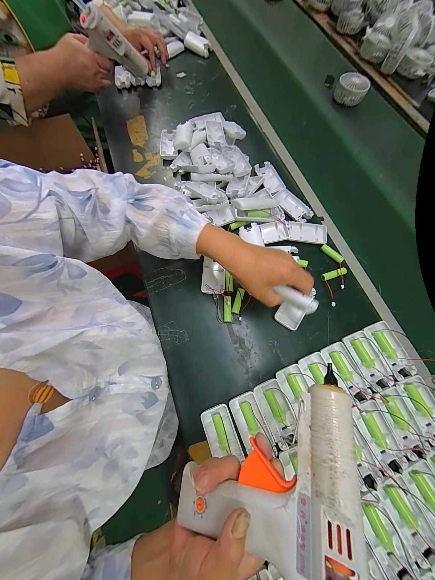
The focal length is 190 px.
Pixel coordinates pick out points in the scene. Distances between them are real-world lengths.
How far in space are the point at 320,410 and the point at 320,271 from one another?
0.922 ft

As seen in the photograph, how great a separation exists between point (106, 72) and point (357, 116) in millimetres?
699

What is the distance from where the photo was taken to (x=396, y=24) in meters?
0.598

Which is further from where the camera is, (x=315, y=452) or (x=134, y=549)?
(x=134, y=549)

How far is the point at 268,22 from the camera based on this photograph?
2.361ft

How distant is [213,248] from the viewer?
0.262 meters

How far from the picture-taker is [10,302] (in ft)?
0.510

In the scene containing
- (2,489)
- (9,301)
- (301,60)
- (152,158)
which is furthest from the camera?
(301,60)

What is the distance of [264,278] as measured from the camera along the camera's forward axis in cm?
25.8

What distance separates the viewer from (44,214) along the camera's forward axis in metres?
0.174

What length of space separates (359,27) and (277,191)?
801mm

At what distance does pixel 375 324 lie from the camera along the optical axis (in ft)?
1.136

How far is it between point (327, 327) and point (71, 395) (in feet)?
1.261

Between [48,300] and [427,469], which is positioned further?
[427,469]

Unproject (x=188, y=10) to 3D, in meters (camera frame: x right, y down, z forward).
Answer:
(-0.099, -0.944, 0.642)

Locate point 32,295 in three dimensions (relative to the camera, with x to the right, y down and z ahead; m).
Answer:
(-0.167, 0.005, 0.172)

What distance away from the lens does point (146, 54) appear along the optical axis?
0.559m

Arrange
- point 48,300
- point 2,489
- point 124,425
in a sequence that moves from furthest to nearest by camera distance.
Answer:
point 124,425
point 48,300
point 2,489

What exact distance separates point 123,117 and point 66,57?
0.147m

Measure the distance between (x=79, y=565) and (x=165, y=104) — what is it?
0.882 meters

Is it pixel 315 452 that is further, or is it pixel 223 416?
pixel 223 416

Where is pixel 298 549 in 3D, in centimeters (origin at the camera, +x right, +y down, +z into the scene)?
(6.4, 20.5, 15.0)

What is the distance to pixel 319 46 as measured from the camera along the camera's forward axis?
676mm
